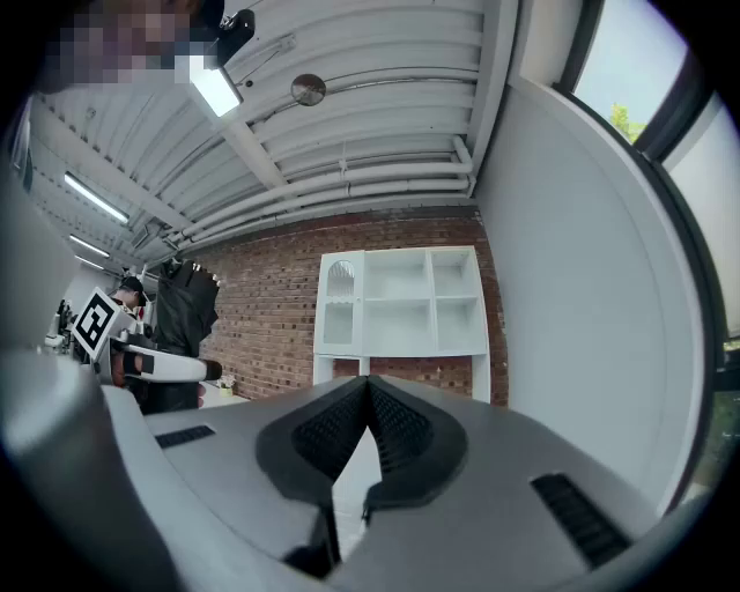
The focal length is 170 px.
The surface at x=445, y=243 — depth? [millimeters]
1370 mm from the camera.
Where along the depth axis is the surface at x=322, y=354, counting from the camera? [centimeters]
Maybe 96.6 cm.
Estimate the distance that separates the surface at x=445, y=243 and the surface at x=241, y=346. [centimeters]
Estimated: 210.4 cm.
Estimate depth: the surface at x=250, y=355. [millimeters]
Estimated at 1385 mm.
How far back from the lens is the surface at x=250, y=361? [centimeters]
137.0 cm from the camera.
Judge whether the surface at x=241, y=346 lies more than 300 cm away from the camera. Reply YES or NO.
NO
